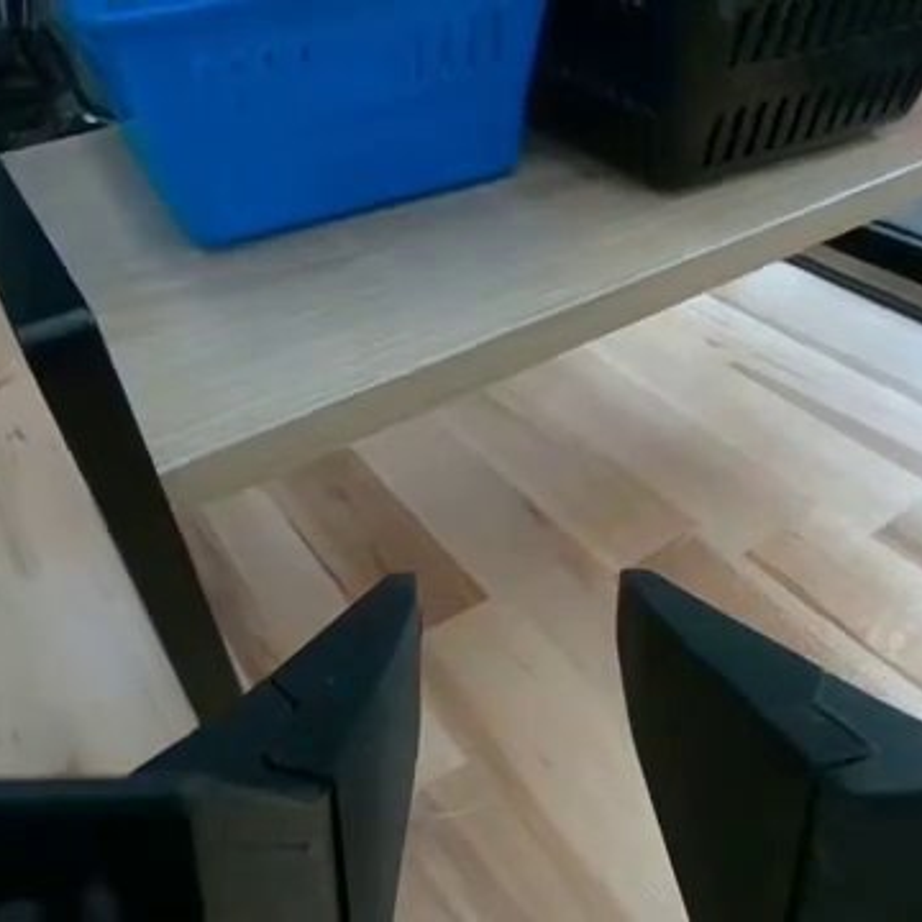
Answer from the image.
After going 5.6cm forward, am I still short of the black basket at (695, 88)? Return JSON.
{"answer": true}
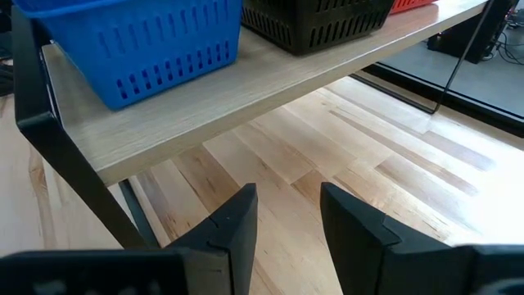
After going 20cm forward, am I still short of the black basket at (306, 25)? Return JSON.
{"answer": false}
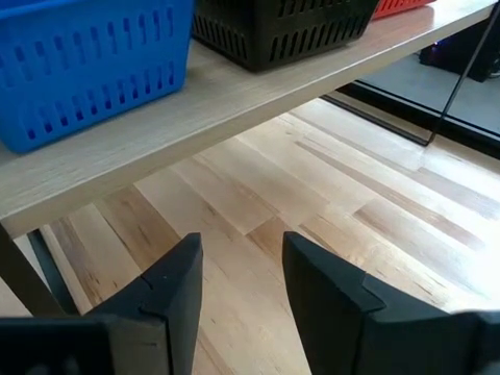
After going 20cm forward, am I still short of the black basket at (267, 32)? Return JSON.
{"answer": false}
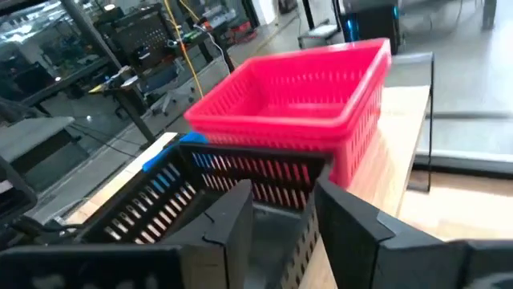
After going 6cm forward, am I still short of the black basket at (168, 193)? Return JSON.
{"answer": true}
